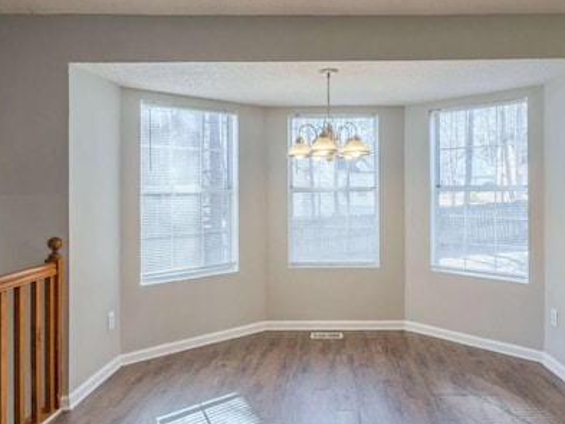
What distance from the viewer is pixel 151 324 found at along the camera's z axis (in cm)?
418

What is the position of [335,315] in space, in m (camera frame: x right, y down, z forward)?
(0.55, 1.04, 4.80)

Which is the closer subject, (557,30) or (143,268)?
(557,30)

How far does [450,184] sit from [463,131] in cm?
51

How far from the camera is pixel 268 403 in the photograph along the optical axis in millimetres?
3168

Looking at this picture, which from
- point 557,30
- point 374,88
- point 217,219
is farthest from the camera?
point 217,219

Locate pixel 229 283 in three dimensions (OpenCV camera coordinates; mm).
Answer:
(-489, 682, 4639)

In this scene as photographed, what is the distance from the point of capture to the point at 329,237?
191 inches

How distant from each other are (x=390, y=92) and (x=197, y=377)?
2.78 meters

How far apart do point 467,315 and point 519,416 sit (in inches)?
57.3

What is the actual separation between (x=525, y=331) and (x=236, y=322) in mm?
2609

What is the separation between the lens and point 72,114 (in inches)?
130

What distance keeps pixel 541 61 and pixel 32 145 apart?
3396mm

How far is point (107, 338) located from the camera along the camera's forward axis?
150 inches

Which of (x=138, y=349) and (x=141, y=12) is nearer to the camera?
(x=141, y=12)

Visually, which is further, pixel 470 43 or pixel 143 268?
pixel 143 268

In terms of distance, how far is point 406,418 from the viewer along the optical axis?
283cm

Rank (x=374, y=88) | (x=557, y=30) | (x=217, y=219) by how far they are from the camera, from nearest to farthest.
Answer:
(x=557, y=30), (x=374, y=88), (x=217, y=219)

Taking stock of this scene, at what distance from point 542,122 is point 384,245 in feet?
6.13

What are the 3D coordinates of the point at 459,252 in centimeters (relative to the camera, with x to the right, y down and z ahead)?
(166, 38, 431)

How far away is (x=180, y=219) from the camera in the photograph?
436 centimetres

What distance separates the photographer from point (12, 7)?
125 inches

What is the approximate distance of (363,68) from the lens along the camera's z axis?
10.7ft
